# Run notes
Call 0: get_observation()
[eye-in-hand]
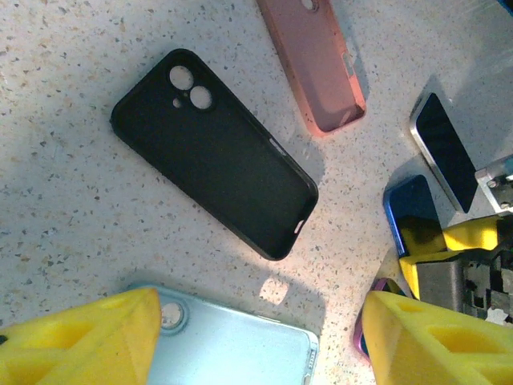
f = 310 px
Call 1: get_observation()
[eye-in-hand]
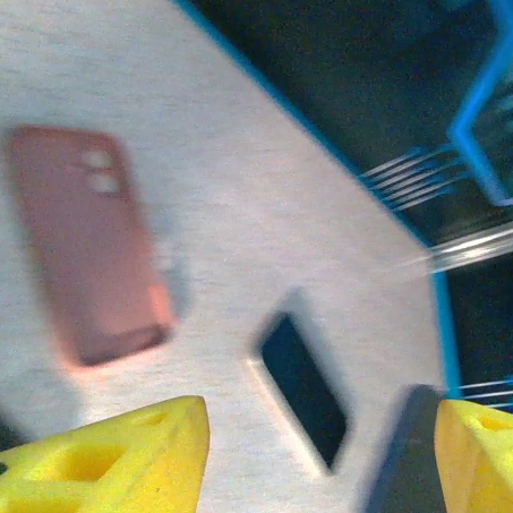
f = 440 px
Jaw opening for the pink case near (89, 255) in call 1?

Roughly 8.3 cm

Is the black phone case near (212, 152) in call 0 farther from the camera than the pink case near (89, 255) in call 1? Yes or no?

No

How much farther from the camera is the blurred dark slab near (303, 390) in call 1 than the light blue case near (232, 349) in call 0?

19.4 cm

